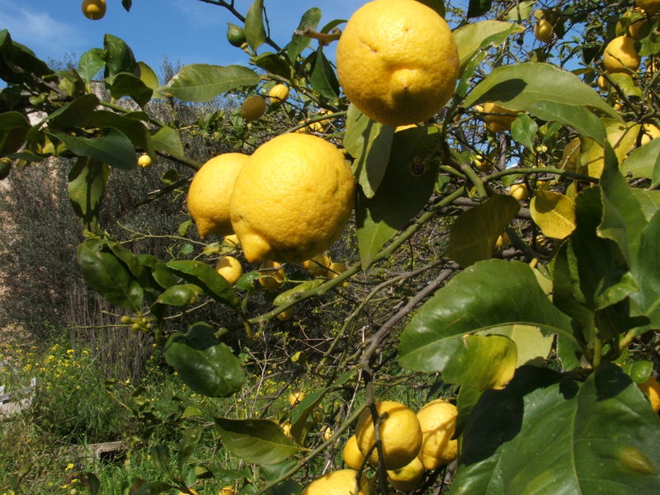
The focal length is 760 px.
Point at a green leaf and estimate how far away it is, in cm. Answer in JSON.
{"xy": [476, 313], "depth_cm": 40.1}
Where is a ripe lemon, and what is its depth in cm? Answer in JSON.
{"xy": [292, 199], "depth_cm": 44.8}
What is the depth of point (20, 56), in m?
0.542
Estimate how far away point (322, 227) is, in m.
0.457
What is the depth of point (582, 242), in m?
0.391
